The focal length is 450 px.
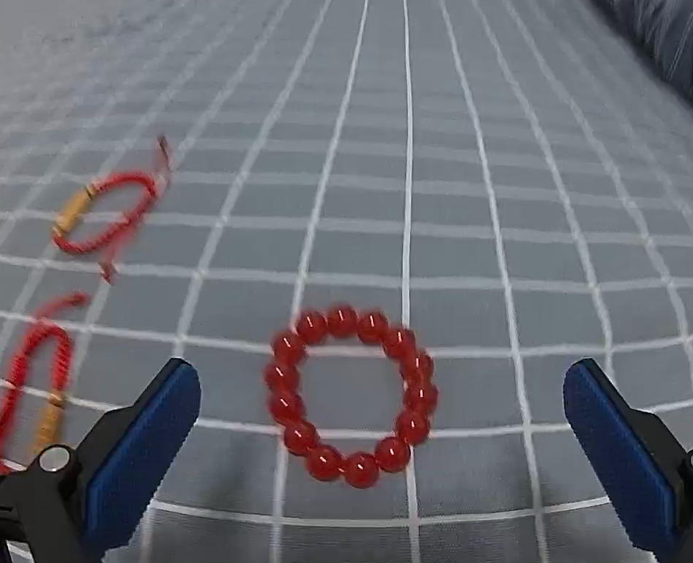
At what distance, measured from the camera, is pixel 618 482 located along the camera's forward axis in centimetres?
7.6

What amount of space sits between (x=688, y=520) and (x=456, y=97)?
1.150 feet

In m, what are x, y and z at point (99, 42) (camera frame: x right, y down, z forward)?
(-0.297, -0.268, 0.417)

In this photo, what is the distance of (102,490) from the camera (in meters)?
0.065

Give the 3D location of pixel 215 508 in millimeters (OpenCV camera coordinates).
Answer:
(-51, 86, 150)

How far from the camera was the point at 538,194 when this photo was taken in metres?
0.261

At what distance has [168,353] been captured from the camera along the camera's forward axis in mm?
187

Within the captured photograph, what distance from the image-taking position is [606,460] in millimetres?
83

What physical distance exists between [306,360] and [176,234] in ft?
0.337

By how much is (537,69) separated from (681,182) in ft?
0.654

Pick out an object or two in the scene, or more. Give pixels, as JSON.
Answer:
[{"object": "red bead bracelet", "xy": [348, 394]}]

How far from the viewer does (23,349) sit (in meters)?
0.174

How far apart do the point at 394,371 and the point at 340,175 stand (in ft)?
0.432

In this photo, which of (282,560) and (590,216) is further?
(590,216)

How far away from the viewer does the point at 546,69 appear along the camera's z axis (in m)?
0.401

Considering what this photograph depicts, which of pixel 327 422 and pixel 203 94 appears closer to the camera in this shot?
pixel 327 422

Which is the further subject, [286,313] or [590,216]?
[590,216]

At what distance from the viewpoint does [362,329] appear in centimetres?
19.6
